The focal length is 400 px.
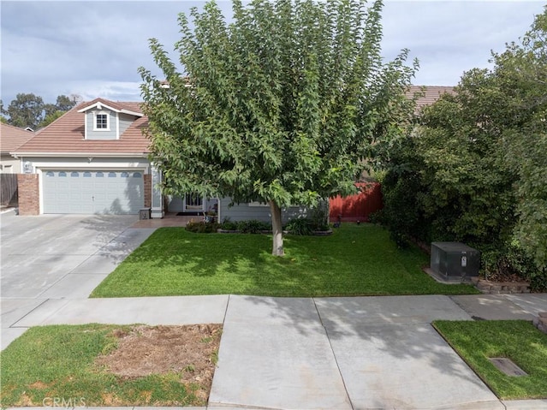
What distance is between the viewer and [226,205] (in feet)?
49.3

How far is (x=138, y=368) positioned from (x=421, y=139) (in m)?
7.24

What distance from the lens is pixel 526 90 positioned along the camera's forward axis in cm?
771

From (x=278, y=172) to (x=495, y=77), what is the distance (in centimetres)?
508

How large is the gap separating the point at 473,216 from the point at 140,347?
276 inches

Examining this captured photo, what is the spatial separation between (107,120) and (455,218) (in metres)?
15.0

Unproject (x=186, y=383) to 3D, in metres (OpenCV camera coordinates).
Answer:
(-1.08, 2.21, 4.93)

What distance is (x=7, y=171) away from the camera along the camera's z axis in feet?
73.7

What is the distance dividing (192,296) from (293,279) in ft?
7.76

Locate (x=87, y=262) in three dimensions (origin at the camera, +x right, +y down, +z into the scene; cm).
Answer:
(-488, 150, 1048)

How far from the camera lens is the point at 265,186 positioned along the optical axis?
8110 millimetres

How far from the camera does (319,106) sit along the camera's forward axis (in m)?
8.06

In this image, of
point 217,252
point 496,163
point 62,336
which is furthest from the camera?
point 217,252

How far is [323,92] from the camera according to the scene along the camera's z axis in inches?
321

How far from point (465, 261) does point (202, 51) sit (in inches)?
285

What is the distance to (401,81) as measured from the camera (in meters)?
8.54

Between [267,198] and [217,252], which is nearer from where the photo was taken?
[267,198]

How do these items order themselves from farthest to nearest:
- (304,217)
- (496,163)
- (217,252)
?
(304,217), (217,252), (496,163)

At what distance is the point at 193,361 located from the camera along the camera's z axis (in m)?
5.44

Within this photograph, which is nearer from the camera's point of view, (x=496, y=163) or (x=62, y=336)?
(x=62, y=336)

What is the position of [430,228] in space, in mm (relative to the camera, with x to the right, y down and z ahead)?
(4218, 622, 10746)

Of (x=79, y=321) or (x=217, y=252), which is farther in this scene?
(x=217, y=252)

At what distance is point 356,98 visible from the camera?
807 cm
